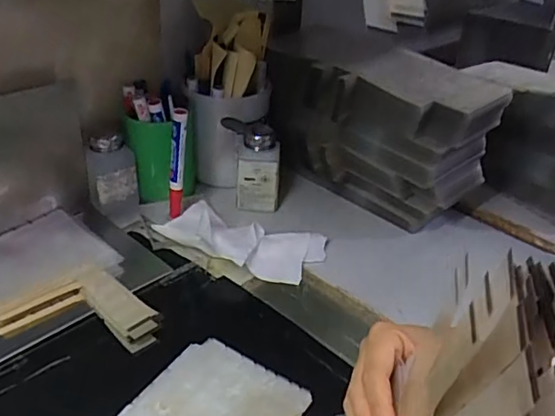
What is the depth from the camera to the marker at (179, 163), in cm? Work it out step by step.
Edge pixels: (179, 107), (175, 218)
Actual size parallel to the image plane: about 13.0 cm
Apparent size = sqrt((179 - 175)^2 + (218 - 107)^2) = 111 px
Focal length: about 530 px
Distance = focal length * actual size / apparent size = 530 * 13.0 / 111 = 62.1 cm
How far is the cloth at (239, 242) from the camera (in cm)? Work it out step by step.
Edge pixels: (151, 224), (301, 268)
Actual size parallel to the image plane: about 17.9 cm
Apparent size = sqrt((301 - 151)^2 + (268 - 224)^2) = 156 px
Distance = focal length * actual size / apparent size = 530 * 17.9 / 156 = 60.8 cm
